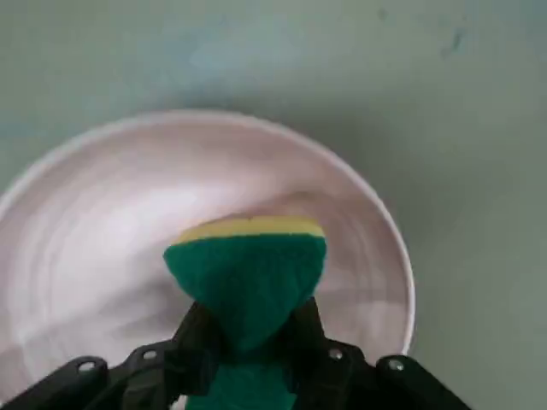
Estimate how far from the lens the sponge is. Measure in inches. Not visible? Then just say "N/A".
4.8 inches
